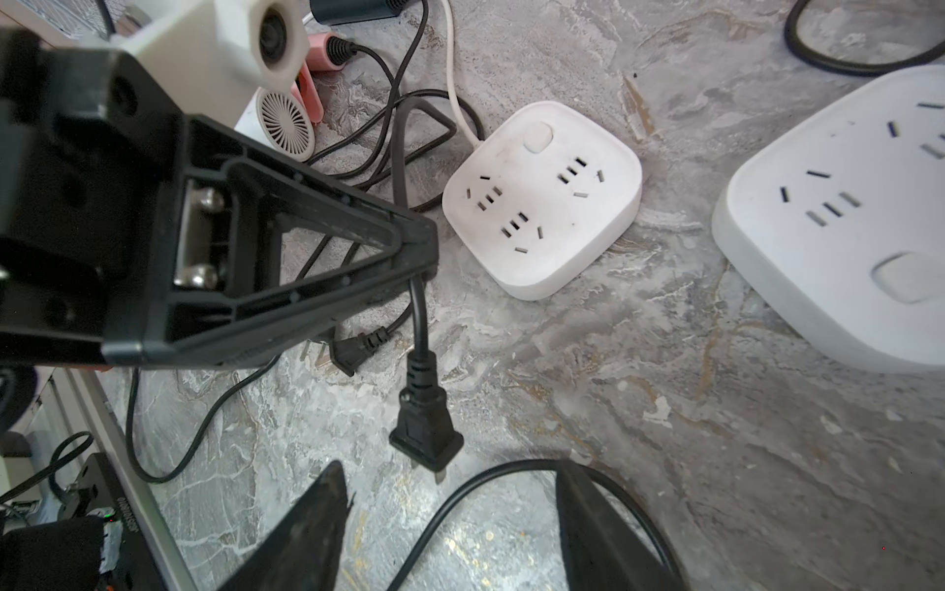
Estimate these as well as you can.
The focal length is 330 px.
If the wrist rolled 180 degrees so the camera is upside down, would the white square power strip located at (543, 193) show up to the right or left of the black plug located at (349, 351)?
left
If this photo were flipped vertically, which side of the white square power strip would the black plug appear on, left or right?
left
